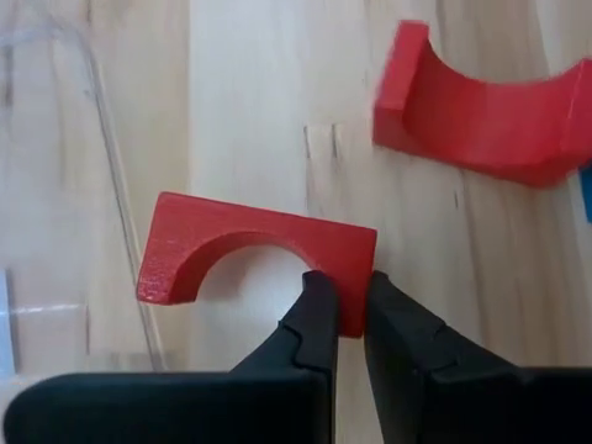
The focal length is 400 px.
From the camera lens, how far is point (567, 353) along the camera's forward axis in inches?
4.57

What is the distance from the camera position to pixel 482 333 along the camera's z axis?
121 mm

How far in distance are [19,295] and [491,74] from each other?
0.602 ft

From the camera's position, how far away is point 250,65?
0.147 metres

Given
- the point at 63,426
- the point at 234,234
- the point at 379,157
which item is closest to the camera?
the point at 63,426

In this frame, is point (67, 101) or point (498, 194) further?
point (67, 101)

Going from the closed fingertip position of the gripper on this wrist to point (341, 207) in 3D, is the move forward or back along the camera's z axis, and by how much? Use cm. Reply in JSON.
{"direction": "forward", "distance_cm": 2.5}

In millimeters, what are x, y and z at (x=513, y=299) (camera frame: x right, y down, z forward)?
(68, 24, 121)

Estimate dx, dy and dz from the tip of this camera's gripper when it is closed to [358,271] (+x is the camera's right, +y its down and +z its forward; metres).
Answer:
(0.002, -0.007, -0.007)

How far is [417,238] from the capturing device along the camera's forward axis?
0.128 metres

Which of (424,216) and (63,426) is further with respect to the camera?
(424,216)

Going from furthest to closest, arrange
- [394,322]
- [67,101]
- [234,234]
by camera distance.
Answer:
[67,101]
[234,234]
[394,322]

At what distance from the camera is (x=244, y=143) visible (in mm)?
142

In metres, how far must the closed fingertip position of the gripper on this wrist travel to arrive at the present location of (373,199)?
0.038

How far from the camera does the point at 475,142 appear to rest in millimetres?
119

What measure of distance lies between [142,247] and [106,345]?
3.6 centimetres

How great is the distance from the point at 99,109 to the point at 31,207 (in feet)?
0.146

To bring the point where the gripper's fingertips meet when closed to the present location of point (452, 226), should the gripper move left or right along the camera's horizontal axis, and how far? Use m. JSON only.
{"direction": "right", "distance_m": 0.036}

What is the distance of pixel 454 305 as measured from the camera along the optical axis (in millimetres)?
123

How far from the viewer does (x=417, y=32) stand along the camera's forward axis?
0.353 ft

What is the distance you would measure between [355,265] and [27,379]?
0.405 ft

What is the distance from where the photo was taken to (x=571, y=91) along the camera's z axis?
0.099m

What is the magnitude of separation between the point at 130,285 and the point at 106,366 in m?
0.028

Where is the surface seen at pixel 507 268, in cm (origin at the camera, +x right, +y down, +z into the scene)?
(6.6, 1.5, 12.2)

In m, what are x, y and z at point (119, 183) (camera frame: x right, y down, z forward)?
(-0.064, -0.014, 0.147)

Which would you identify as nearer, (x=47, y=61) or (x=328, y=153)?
(x=328, y=153)

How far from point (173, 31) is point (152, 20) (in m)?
0.010
